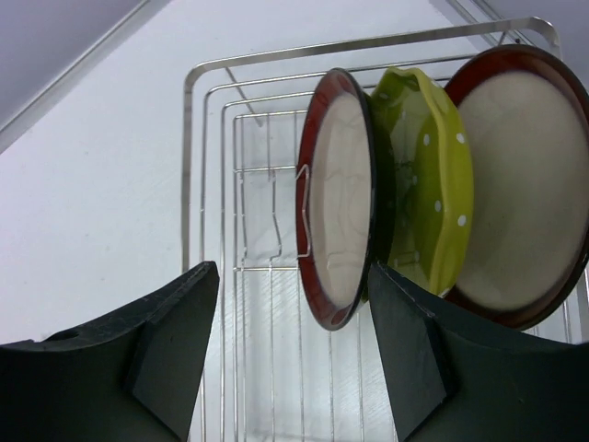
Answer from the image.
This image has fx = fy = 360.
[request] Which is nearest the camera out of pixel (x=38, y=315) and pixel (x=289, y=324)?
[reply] pixel (x=289, y=324)
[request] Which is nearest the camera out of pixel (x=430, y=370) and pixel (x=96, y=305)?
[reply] pixel (x=430, y=370)
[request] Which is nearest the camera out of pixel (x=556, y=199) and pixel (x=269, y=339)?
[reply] pixel (x=556, y=199)
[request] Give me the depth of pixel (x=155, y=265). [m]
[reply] 0.438m
